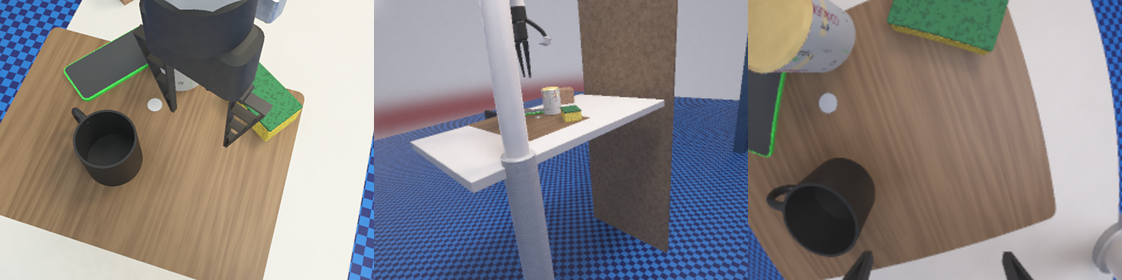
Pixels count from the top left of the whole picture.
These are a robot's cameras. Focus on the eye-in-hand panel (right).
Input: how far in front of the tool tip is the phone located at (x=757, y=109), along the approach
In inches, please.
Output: Around 6.6 inches to go.
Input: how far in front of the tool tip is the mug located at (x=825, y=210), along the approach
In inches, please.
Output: Around 6.6 inches to go.
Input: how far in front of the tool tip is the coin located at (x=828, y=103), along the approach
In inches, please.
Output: Around 6.9 inches to go.
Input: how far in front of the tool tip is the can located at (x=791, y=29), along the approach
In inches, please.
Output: Around 2.7 inches to go.
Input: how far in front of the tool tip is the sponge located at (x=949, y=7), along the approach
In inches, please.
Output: Around 5.5 inches to go.
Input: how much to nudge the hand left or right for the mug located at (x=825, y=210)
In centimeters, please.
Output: Maybe 14.0 centimeters to the left.
